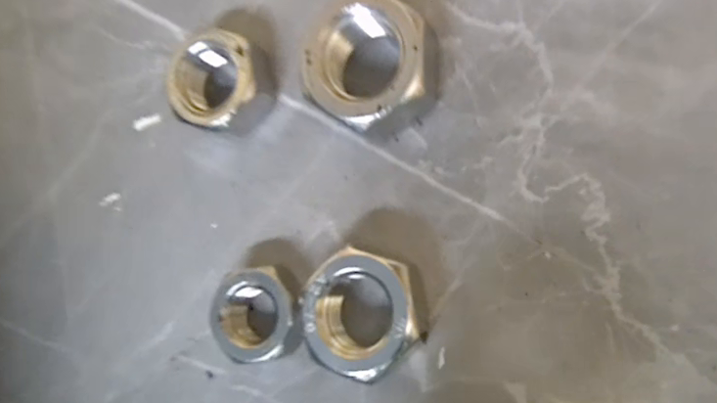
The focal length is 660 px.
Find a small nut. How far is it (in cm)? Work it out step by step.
Position in the image: (221, 97)
Edges: (168, 69), (271, 90)
Span in pixels = √((271 - 168)² + (90 - 69)²) = 105 px
True span ≈ 2.2 cm
Depth = focal length · true span / span in pixels = 660 · 2.2 / 105 = 13.8 cm
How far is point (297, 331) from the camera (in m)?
0.130
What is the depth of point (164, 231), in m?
0.141
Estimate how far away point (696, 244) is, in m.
0.120
